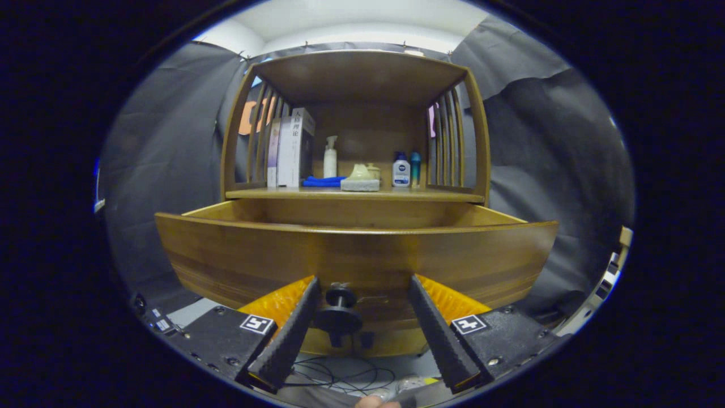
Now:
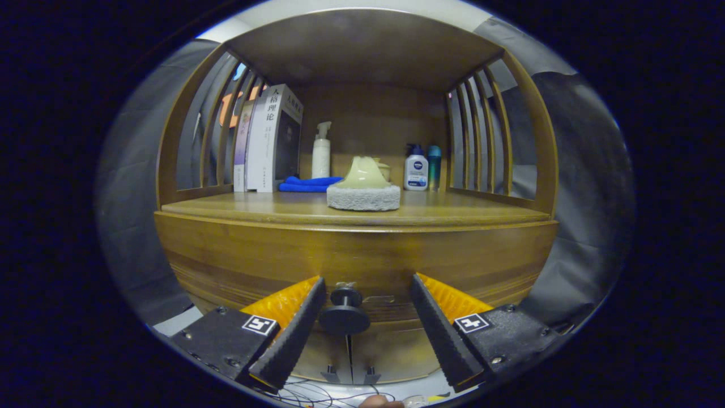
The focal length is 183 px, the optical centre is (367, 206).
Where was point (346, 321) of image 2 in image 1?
moved
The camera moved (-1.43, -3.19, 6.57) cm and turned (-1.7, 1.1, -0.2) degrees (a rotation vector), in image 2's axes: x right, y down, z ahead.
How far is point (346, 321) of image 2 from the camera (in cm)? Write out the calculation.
Match in image 1: it moved, so can't triangulate
Estimated depth ≈ 10.4 cm
